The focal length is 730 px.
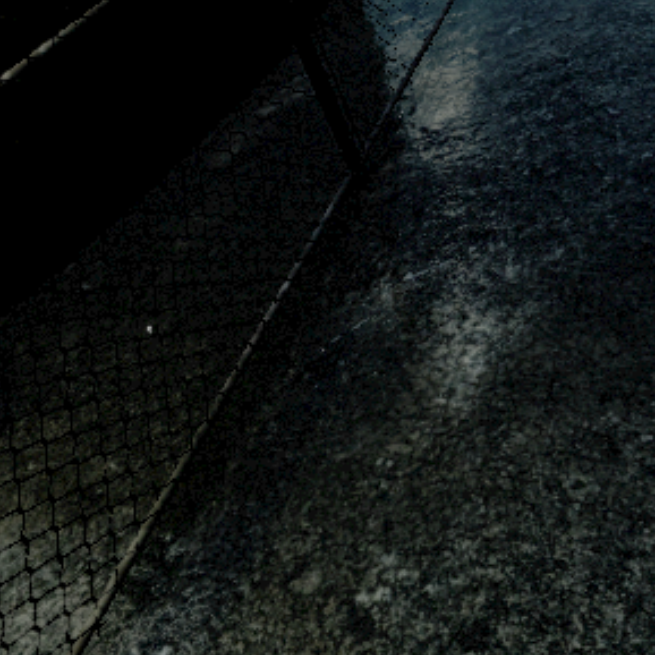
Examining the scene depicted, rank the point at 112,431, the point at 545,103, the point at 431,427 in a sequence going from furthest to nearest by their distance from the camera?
the point at 545,103 → the point at 112,431 → the point at 431,427

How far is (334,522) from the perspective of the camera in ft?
7.82

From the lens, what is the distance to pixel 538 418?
7.79 ft

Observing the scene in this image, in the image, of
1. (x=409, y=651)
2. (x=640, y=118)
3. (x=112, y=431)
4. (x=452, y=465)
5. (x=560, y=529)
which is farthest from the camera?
(x=640, y=118)

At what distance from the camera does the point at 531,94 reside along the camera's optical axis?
13.6 ft

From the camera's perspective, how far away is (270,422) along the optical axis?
2897 mm

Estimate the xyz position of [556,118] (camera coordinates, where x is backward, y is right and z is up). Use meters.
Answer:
(-3.83, 1.19, 1.08)

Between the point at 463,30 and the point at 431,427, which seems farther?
the point at 463,30

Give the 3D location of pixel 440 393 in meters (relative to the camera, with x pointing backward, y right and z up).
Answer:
(-2.64, 0.42, -0.24)

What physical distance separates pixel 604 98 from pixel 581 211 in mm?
1007

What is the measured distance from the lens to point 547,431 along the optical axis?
7.64 ft

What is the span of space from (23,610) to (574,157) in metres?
3.07

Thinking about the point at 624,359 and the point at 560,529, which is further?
the point at 624,359

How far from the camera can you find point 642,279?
2756 millimetres

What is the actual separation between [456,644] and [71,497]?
6.02ft

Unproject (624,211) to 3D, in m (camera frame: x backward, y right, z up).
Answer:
(-3.08, 1.25, 0.48)

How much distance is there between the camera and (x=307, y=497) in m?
2.52

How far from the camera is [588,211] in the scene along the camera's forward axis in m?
3.13

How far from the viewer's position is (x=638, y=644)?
1.83 m

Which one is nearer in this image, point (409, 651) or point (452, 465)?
point (409, 651)

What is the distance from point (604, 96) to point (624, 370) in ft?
6.41

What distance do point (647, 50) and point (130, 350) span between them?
3281 mm

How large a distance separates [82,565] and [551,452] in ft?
5.79
